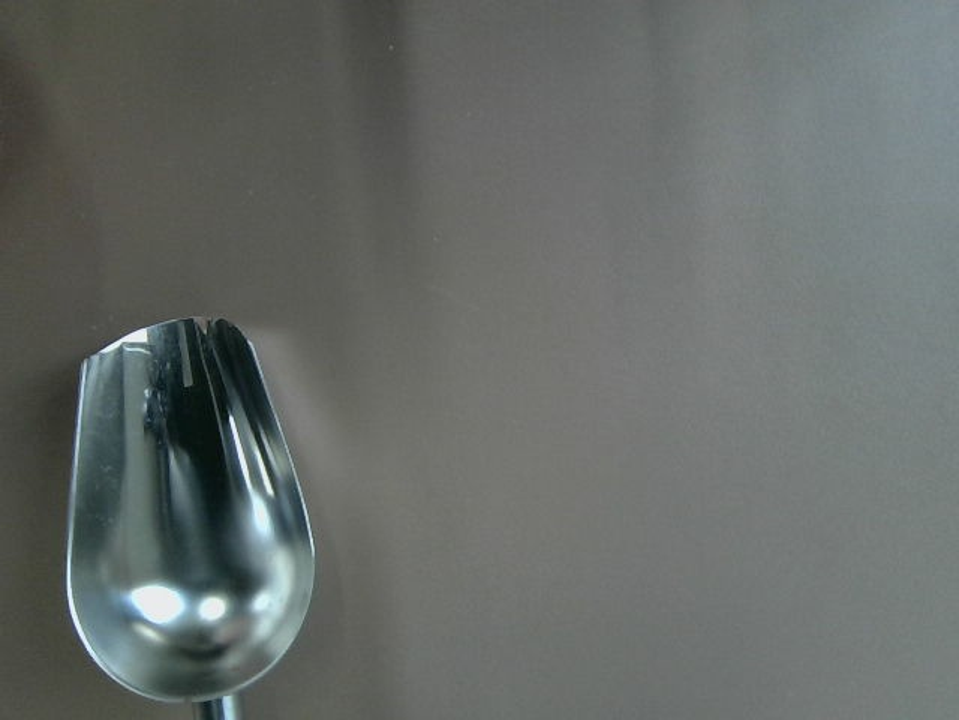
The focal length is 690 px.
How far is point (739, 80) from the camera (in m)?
0.286
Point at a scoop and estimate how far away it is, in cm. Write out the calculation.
Position in the image: (186, 527)
Opposite edges: (68, 519), (307, 519)
Size in the image = 307 - 68 = 239 px
Real size ≈ 9.4 cm
Distance = focal length × real size / size in the image = 690 × 9.4 / 239 = 27.1 cm
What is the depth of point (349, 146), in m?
0.287
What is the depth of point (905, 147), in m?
0.289
